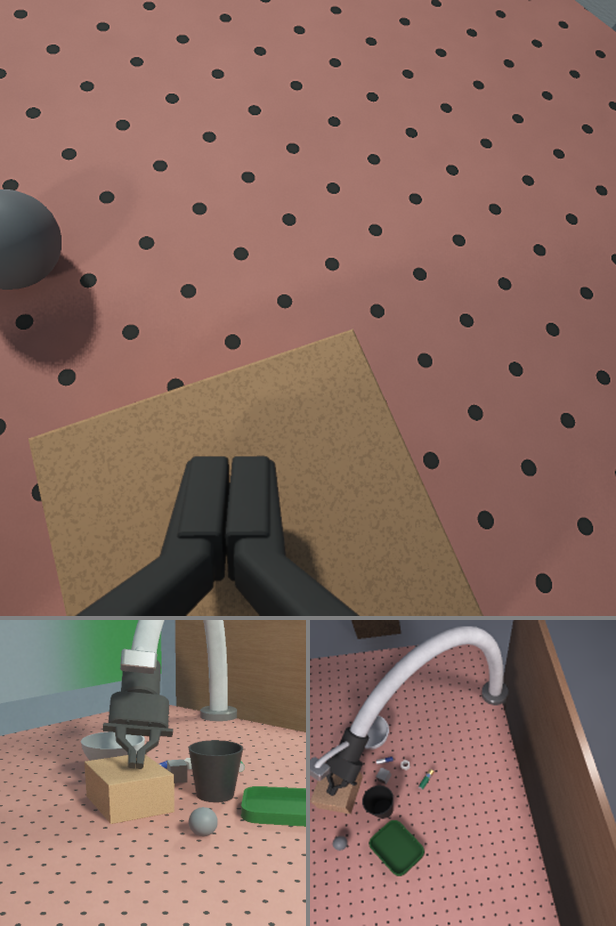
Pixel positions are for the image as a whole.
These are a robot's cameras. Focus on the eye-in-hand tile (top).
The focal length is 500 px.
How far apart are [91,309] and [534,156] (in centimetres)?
25.1

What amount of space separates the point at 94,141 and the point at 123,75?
0.047m

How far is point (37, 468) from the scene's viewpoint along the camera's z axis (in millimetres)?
131

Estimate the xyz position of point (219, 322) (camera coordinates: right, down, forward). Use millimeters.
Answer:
(-39, 7, 220)

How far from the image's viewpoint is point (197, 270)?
0.227 metres

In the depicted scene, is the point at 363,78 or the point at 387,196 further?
the point at 363,78

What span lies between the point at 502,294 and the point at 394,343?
6.4cm

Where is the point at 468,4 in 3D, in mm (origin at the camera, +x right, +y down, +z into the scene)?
(103, -197, 334)

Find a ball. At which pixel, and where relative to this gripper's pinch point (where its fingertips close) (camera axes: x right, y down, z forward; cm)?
(5, 239), offset (-9.1, -6.9, 4.8)

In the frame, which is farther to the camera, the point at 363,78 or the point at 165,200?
the point at 363,78

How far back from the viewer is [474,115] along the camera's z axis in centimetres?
29.7

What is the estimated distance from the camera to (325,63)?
0.291m

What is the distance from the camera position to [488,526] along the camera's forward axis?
0.210m

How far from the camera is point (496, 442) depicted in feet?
0.735

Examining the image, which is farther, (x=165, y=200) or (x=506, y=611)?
(x=165, y=200)

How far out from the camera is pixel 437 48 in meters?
0.313

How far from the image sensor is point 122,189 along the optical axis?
0.772 ft

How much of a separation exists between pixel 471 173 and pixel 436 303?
8.3 centimetres

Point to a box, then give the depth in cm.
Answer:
(322, 473), 14.5 cm
